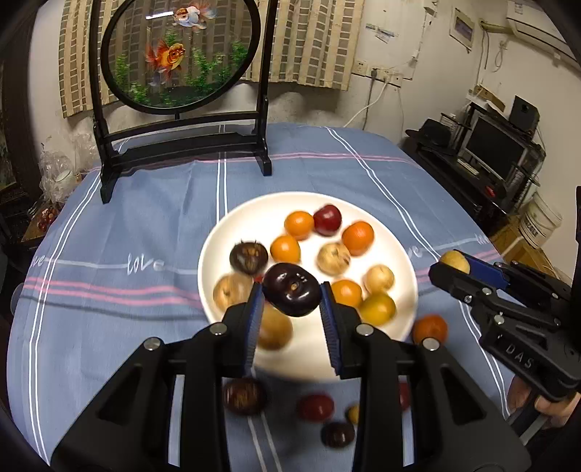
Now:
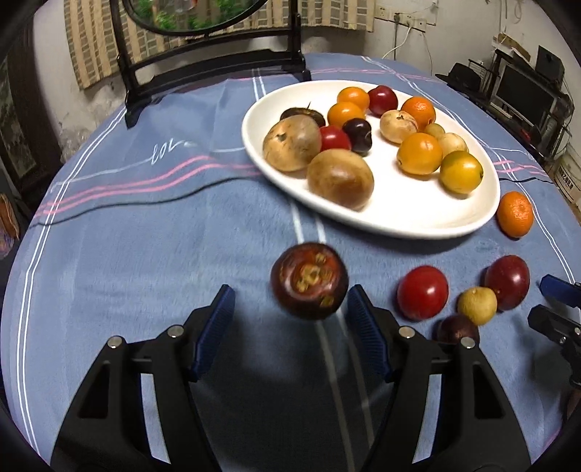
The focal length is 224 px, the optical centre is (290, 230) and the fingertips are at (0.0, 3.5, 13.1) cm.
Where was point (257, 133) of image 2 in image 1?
[210, 274]
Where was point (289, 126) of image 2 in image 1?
[232, 286]
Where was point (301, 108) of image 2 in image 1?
[249, 243]
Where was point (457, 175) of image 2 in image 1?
[370, 316]
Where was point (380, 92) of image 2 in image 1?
[326, 213]
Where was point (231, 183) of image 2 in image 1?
[190, 320]
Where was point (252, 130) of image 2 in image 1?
[205, 272]
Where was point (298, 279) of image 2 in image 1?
[234, 398]
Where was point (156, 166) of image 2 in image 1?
[131, 278]
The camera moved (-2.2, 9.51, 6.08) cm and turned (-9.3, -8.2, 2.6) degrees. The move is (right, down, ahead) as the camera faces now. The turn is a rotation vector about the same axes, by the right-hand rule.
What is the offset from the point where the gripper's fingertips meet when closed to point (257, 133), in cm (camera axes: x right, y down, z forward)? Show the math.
Same point in image 1: (210, 274)
Lens distortion: too large to triangulate
Depth by eye ~ 17.8 cm
Right of the camera ~ -2.8 cm
Down from the camera ~ -8.3 cm
From the fingertips = (right, down, depth) - fingertips = (-2.8, -8.3, 17.8) - (0.0, 3.5, 13.1) = (-2.8, -11.8, 4.7) cm
Would the fingertips close on that exact spot? no
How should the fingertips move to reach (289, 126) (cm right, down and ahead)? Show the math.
Same point in image 1: (232, 286)
Lens distortion: too large to triangulate
Depth by eye ~ 14.5 cm
Right of the camera ~ -0.1 cm
Down from the camera ~ -7.3 cm
From the fingertips = (right, down, depth) - fingertips = (-0.1, -7.3, 14.5) - (0.0, 3.5, 13.1) = (-0.1, -10.8, 1.4) cm
Would the fingertips close on that exact spot? no
